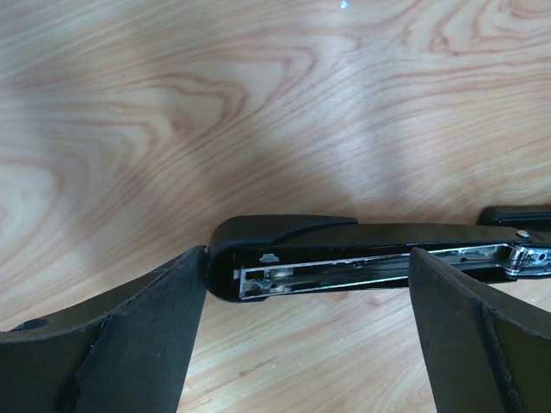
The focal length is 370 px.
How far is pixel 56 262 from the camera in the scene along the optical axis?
5.89 inches

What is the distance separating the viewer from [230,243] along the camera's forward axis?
13.8 centimetres

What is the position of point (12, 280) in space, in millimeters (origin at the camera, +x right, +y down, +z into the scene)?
(-99, 28, 149)

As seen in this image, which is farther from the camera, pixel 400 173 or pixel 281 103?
pixel 400 173

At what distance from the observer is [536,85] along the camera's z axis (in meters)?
0.161

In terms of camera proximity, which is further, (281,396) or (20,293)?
(281,396)

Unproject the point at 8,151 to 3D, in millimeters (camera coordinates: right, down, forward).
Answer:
(-88, -18, 132)

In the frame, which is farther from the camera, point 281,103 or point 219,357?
point 219,357

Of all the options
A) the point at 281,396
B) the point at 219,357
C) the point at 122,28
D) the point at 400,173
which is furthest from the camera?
the point at 281,396

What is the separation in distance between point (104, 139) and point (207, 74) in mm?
42

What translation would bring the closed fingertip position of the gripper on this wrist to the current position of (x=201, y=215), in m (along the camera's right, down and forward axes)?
(-0.043, -0.015, 0.005)

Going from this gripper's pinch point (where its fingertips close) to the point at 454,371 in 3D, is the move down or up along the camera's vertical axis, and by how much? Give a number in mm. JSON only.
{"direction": "down", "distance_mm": 27}

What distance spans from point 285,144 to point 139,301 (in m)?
0.083

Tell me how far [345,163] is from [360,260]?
4.2cm

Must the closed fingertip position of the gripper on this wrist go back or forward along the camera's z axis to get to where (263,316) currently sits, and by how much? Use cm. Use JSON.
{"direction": "forward", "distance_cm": 3.2}

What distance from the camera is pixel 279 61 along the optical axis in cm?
13.6

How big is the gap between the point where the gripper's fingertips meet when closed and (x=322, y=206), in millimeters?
25

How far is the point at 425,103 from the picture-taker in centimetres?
15.4

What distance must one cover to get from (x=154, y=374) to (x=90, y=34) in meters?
0.104

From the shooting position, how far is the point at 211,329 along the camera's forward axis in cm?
17.7

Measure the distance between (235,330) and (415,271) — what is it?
0.092m

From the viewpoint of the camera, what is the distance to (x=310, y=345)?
0.195 meters

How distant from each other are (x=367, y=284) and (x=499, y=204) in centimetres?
9.2

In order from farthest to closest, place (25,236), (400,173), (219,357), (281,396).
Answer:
(281,396) → (219,357) → (400,173) → (25,236)

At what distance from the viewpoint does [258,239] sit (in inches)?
5.48

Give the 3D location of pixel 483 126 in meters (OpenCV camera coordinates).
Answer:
(0.096, -0.037, 0.163)

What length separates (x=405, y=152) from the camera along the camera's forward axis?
0.528 feet
